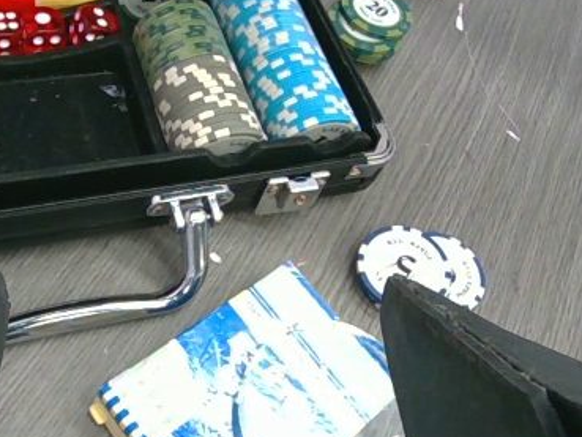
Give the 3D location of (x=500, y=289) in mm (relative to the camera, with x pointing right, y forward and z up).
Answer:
(94, 324, -32)

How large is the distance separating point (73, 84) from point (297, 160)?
0.360 feet

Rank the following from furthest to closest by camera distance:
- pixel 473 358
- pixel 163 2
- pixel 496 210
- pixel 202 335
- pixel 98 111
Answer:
pixel 496 210 → pixel 163 2 → pixel 98 111 → pixel 202 335 → pixel 473 358

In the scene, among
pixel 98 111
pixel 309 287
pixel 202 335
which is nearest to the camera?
pixel 202 335

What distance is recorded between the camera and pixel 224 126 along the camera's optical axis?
0.263 m

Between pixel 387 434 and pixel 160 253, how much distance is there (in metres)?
0.112

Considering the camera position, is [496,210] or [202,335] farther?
[496,210]

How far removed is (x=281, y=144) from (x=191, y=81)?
44mm

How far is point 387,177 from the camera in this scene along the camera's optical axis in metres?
0.339

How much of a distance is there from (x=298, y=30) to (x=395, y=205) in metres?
0.093

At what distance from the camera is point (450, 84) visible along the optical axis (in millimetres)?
389

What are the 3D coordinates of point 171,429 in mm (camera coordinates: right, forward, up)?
(-40, 221, -69)

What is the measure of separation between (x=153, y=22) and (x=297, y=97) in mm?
70

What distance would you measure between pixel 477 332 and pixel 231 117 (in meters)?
0.173

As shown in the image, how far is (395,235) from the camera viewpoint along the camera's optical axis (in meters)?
0.306

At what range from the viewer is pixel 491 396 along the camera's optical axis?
0.099 metres

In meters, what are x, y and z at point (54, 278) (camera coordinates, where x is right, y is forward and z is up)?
(-0.093, 0.260, -0.024)

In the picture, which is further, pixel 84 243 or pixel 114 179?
pixel 84 243

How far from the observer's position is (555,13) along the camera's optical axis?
0.456 m

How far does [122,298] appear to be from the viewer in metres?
0.255

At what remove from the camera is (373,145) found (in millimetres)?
303

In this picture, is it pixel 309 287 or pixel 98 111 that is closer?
pixel 309 287

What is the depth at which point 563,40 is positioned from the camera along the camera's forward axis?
441mm
